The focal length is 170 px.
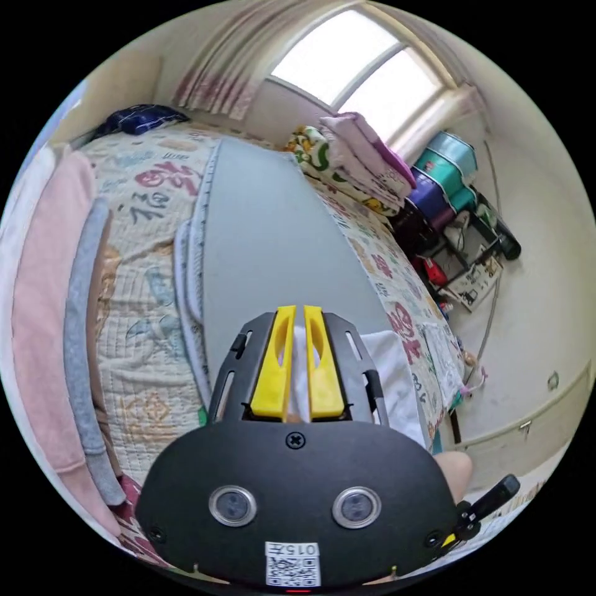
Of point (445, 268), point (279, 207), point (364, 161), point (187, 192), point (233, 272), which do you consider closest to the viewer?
point (233, 272)

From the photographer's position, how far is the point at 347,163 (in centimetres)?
85.5

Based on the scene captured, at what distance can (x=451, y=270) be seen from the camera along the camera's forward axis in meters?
1.753

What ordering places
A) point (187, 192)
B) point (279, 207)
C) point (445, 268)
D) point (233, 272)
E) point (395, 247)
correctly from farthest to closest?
point (445, 268) → point (395, 247) → point (279, 207) → point (187, 192) → point (233, 272)

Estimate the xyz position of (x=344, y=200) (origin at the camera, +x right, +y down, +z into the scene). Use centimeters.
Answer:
(31.7, -72.2, 107.3)

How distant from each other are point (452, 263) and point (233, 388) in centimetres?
271.4

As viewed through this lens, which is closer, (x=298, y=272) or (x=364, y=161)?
(x=298, y=272)

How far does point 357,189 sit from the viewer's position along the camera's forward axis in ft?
3.462

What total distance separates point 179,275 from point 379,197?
143.7 centimetres

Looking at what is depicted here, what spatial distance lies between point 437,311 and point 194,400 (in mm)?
1393

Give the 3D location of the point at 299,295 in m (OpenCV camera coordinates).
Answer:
(0.001, -0.016, 0.331)

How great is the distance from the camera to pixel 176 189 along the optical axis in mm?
319

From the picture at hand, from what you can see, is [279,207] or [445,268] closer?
[279,207]

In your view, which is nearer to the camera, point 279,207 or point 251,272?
point 251,272

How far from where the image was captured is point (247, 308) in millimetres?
258

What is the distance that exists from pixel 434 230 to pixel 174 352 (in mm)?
2502

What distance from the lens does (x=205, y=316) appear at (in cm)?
21.8

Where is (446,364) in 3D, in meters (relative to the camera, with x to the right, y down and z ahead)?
(0.708, 0.291, 0.631)

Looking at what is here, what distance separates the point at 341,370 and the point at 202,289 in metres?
0.236

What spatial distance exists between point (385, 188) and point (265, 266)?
1322 millimetres

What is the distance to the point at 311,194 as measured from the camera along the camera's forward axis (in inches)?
28.29

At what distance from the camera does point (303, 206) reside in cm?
58.8

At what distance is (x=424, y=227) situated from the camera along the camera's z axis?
5.219 feet
